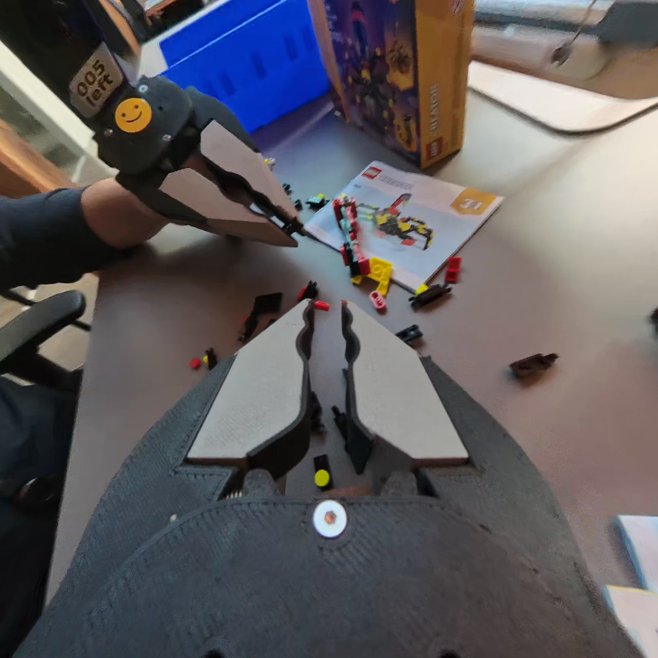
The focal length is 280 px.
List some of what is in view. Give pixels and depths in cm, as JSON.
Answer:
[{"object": "tabletop", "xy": [533, 444], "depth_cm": 13.5}, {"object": "box", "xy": [402, 78], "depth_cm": 21.2}]

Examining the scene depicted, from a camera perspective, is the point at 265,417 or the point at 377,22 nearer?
the point at 265,417

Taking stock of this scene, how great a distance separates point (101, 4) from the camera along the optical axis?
3101 mm

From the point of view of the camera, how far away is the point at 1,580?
10.43 inches

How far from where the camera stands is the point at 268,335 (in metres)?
0.105

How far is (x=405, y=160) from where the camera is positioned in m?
0.271

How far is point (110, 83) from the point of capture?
184 mm

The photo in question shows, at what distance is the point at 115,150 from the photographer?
189 millimetres

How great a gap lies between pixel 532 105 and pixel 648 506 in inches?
12.24

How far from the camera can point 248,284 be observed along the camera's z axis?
25.6 cm

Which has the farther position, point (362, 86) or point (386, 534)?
point (362, 86)

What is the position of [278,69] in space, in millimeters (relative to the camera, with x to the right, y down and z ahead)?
(-66, -340, 361)

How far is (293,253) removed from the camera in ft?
0.844

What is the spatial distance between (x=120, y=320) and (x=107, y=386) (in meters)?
0.076

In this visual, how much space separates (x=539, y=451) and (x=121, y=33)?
5.461m

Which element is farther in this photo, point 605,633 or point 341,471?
point 341,471

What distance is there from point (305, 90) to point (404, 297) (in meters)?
0.379

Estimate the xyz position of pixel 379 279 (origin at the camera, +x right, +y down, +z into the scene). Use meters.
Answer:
(0.038, -0.037, 0.206)
